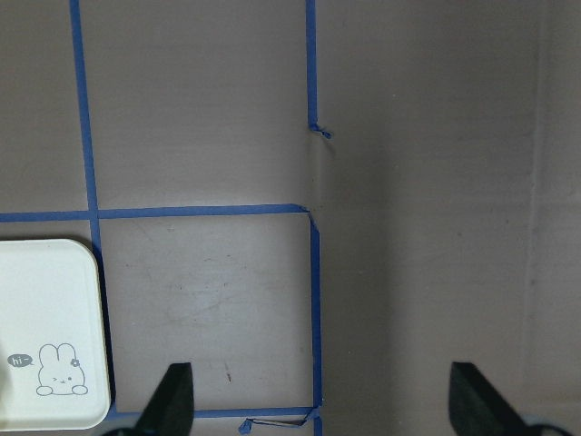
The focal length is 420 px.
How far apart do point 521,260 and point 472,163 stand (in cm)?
12.4

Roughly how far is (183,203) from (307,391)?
258 mm

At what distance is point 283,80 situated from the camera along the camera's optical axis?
43.9 centimetres

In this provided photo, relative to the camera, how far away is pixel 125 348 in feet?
1.574

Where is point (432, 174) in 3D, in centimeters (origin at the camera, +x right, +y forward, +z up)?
(15.1, 45.5, 4.9)

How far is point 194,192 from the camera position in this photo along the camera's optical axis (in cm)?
45.5

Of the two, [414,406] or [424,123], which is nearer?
[424,123]

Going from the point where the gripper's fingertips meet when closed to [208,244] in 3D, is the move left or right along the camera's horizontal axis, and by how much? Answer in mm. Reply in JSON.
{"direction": "left", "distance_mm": 105}

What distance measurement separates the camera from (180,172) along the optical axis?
1.483 feet

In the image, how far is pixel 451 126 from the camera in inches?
17.64

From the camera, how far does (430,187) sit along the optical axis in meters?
0.457

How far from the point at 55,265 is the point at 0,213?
81 mm

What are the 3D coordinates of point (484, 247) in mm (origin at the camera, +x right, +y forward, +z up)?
(213, 468, -31)

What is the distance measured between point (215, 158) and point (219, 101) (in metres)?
0.060

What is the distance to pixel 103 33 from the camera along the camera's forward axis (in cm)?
43.1

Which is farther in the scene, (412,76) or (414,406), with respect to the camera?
(414,406)

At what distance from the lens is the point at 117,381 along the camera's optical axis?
485 mm

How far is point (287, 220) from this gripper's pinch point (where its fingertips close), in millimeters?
307

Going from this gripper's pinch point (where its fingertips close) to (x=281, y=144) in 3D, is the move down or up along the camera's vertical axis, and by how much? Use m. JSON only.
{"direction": "up", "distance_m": 0.137}

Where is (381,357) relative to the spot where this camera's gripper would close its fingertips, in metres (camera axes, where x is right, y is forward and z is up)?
(0.090, 0.325, -0.101)

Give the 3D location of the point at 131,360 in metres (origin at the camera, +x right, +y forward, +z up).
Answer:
(-0.185, 0.482, -0.161)

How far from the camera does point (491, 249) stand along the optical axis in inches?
18.44

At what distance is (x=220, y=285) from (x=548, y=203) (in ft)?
1.226

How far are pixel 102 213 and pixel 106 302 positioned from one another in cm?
10.1

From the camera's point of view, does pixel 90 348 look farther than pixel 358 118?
Yes
